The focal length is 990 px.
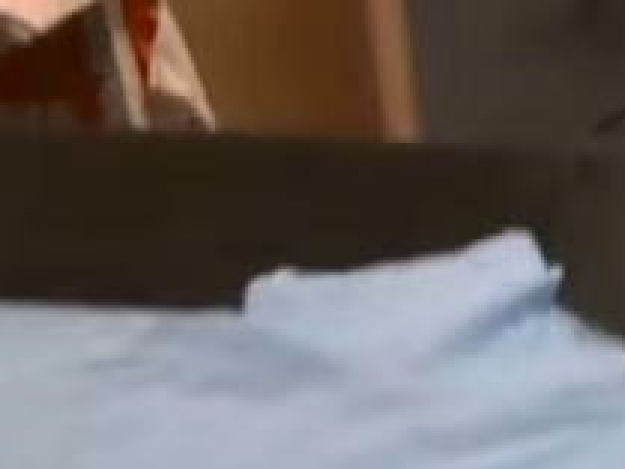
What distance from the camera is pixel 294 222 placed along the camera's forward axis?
0.628 metres

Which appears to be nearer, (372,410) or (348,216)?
(372,410)

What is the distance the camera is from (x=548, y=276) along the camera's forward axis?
0.507 meters

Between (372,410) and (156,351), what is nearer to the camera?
(372,410)

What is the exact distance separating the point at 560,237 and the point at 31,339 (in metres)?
0.292

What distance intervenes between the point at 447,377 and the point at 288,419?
0.076 metres

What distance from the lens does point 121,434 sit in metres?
0.482

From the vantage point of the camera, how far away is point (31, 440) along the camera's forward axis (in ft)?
1.605

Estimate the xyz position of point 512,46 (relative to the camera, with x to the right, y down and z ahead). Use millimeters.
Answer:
(654, -618, 3195)

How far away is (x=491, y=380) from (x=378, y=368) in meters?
0.057

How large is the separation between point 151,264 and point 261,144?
15.3 centimetres

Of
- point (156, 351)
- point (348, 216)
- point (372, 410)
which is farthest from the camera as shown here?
point (348, 216)

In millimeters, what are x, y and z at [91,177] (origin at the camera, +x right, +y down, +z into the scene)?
(-143, -37, 721)

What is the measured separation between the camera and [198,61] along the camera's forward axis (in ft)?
7.017

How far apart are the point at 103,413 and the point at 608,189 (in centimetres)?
32.1

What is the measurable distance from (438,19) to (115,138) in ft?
9.361

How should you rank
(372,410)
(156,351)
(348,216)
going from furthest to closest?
(348,216) → (156,351) → (372,410)

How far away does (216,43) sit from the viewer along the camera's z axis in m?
2.128

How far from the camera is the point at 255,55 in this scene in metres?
2.155

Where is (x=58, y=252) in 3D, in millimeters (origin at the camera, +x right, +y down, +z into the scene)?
(-145, 12, 638)

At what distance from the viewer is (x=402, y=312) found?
0.511 m

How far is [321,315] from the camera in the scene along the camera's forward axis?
522mm
